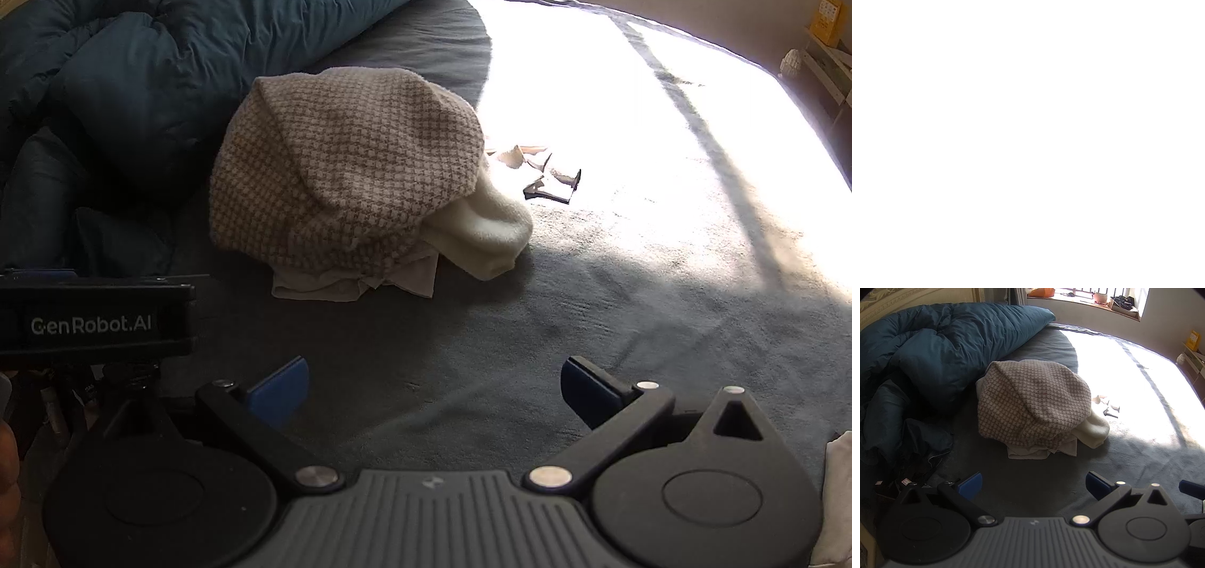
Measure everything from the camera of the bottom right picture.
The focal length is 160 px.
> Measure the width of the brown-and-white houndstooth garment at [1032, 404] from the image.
Around 370 millimeters
